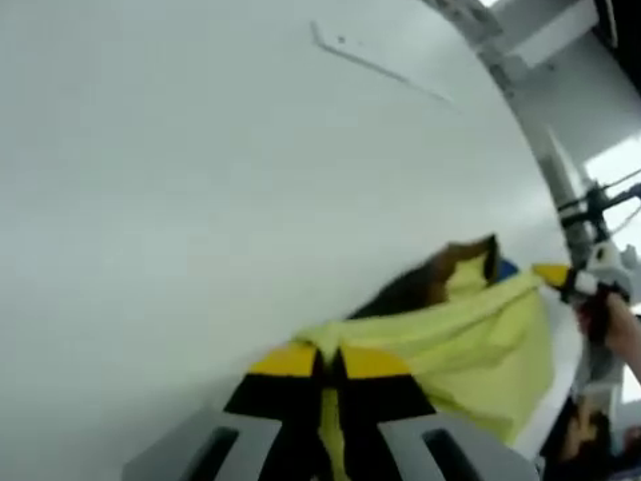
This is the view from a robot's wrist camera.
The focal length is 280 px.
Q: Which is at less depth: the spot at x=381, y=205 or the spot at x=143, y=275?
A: spot at x=143, y=275
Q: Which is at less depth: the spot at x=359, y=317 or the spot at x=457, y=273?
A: spot at x=359, y=317
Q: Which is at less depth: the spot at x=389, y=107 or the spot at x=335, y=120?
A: spot at x=335, y=120
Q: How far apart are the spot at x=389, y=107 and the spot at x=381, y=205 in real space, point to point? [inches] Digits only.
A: 5
